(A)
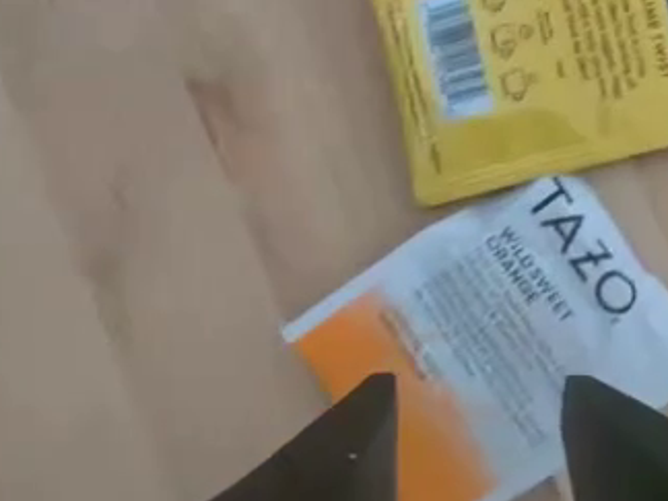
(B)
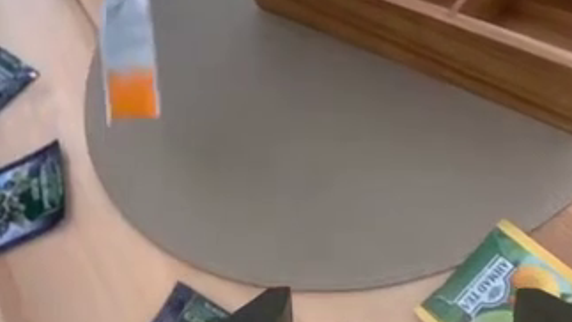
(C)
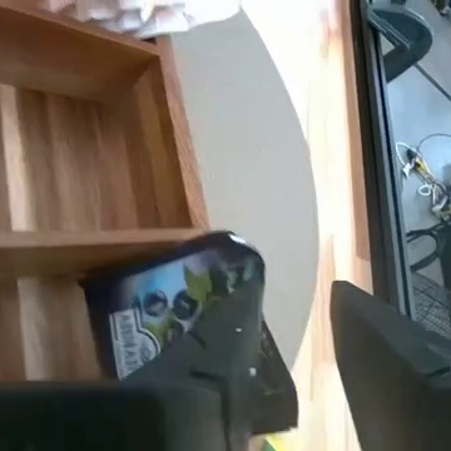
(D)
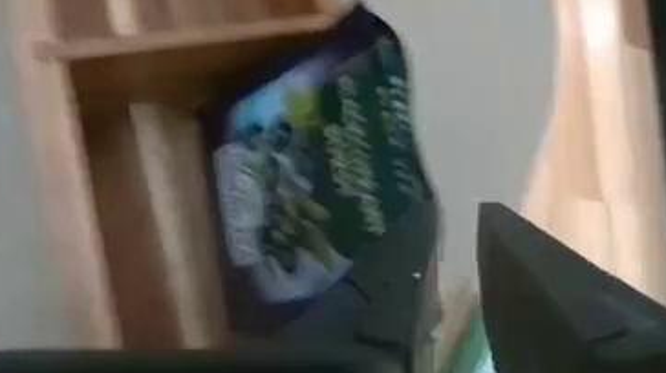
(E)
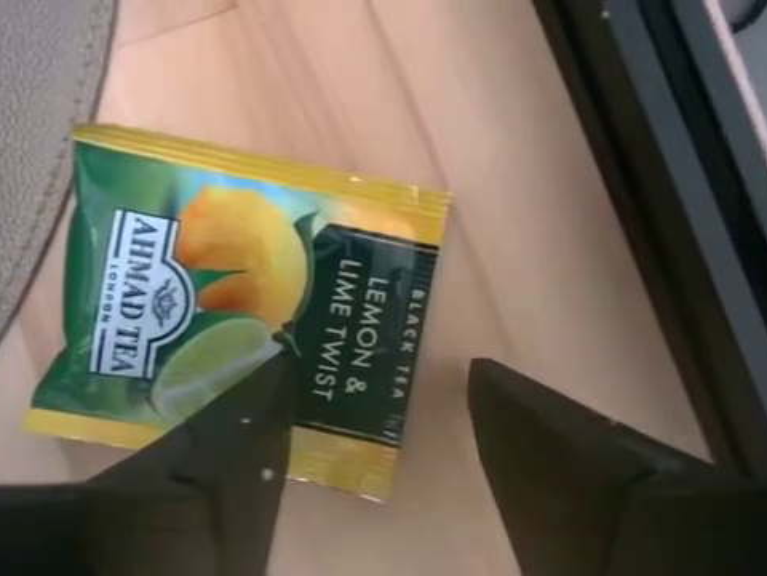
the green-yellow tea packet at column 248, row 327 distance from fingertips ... 31mm.
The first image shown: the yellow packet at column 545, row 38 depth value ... 155mm.
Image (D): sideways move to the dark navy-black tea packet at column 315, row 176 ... Left: 33mm.
